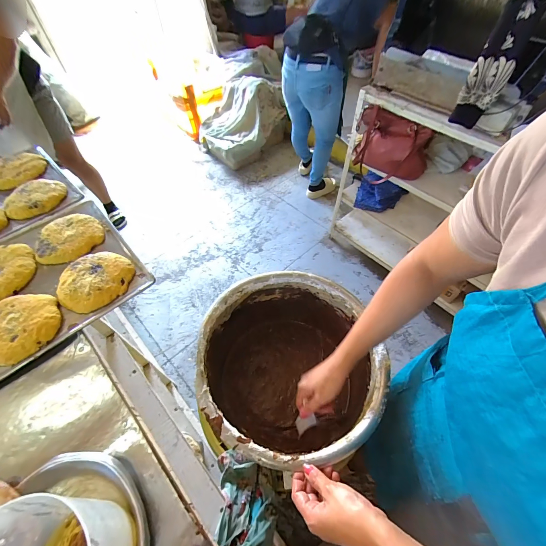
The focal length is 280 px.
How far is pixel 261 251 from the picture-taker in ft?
5.672

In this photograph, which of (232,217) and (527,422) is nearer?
(527,422)

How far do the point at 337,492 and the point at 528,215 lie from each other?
1.189 feet

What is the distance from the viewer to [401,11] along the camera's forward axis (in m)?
0.899

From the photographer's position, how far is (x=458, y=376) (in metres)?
0.227

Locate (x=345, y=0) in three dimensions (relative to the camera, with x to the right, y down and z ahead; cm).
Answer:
(31.9, -118.9, 120.9)

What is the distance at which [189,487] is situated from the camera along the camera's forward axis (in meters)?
0.578

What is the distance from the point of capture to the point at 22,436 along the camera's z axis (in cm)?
40.0

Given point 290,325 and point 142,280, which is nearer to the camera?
point 142,280

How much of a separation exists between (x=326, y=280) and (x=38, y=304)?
0.542 metres

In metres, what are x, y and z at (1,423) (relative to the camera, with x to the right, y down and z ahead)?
(-0.400, 0.221, 0.407)

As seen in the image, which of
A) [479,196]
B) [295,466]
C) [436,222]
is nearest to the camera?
[479,196]

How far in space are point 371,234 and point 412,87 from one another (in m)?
0.765

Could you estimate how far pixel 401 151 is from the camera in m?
1.058

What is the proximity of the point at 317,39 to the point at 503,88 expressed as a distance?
80.6 centimetres

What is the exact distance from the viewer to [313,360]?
697mm

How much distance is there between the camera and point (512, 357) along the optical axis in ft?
0.605

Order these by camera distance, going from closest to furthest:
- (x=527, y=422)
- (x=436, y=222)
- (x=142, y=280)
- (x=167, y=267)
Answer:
(x=527, y=422) → (x=142, y=280) → (x=436, y=222) → (x=167, y=267)

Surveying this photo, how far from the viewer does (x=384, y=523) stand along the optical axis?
12.08 inches

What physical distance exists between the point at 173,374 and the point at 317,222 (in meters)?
1.259

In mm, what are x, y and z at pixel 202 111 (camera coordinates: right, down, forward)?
(-605, -1388, 2386)

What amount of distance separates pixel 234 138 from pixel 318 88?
0.982 m

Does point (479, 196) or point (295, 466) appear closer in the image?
point (479, 196)
